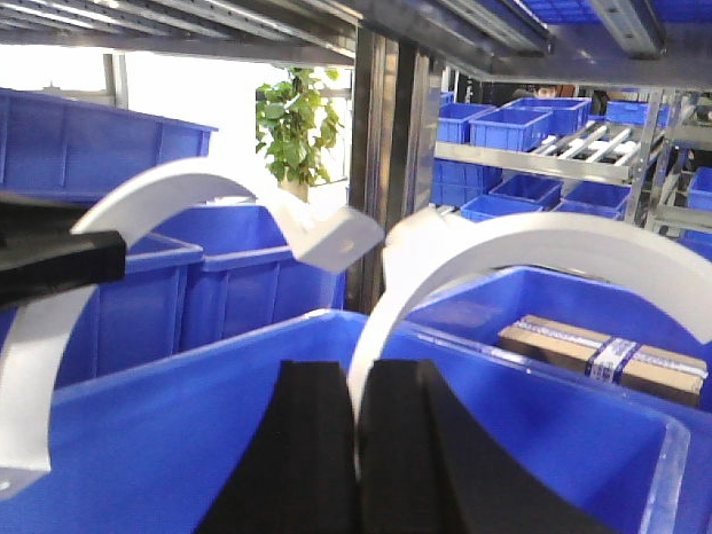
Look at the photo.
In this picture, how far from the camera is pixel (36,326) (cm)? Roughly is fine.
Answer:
26 cm.
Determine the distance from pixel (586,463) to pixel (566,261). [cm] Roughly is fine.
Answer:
35 cm.
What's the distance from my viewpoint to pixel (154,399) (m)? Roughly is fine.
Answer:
0.40 m.
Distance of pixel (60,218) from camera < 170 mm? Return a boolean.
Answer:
False
